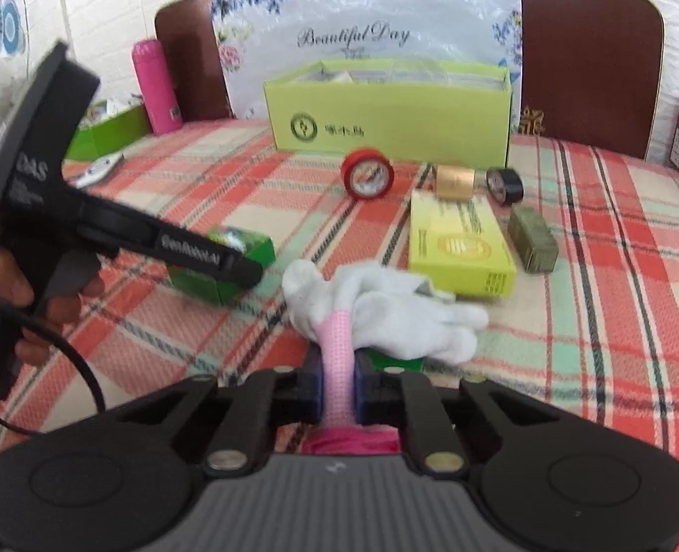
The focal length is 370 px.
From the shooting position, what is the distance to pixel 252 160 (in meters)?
0.435

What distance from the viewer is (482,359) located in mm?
200

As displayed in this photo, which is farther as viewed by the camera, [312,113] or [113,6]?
[113,6]

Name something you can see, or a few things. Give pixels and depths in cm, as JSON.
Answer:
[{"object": "white glove", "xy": [383, 309], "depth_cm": 14.6}, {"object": "open lime box", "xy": [388, 110], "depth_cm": 35.6}, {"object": "red tape roll", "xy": [367, 173], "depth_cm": 32.1}, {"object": "pink bottle", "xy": [154, 86], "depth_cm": 56.2}, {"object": "olive block", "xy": [533, 239], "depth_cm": 24.2}, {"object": "gold tube", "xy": [454, 181], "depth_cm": 26.9}]

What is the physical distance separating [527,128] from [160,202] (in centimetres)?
49.3

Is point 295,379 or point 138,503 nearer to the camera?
point 138,503

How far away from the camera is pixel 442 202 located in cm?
28.9

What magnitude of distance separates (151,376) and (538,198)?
1.184ft

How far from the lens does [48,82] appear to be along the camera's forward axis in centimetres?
10.4

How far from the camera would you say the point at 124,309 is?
254 mm

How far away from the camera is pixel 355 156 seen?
0.313 meters

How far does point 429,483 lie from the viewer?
5.2 cm

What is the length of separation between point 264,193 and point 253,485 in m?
0.345

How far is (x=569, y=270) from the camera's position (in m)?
0.244

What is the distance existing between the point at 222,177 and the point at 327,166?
0.126 meters

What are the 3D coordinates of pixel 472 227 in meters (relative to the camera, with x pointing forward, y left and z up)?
(0.252, -0.096, 0.034)

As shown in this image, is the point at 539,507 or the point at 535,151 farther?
the point at 535,151

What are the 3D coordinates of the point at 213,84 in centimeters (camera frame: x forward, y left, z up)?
(58.6, 23.2, 35.0)
